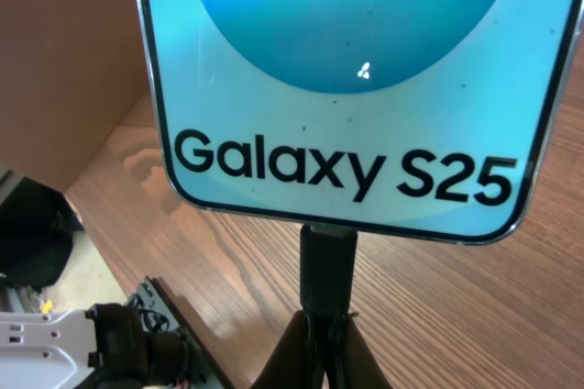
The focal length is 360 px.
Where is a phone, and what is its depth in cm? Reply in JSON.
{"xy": [356, 111], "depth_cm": 6.1}
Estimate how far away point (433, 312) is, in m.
0.378
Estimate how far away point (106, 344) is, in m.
0.338
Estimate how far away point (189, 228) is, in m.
0.579
